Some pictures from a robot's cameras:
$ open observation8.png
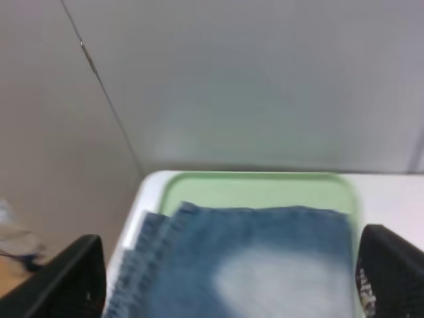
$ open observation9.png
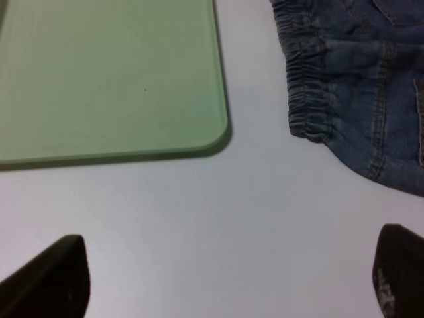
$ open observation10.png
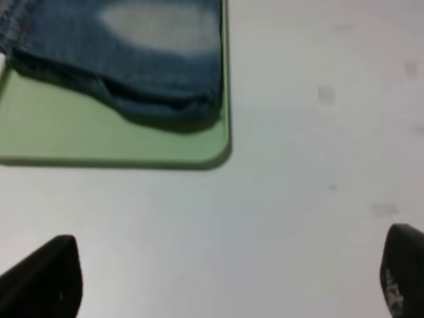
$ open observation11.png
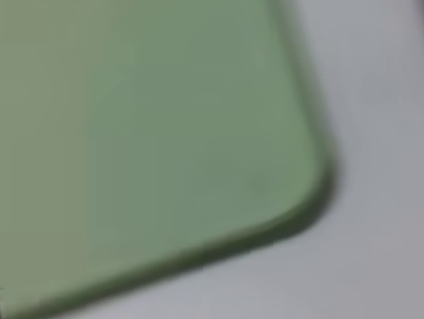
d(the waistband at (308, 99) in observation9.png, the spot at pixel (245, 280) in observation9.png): 18 cm
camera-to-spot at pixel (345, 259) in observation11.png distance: 35 cm
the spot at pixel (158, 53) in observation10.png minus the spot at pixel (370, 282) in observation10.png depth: 10 cm
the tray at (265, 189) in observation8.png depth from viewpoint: 56 cm
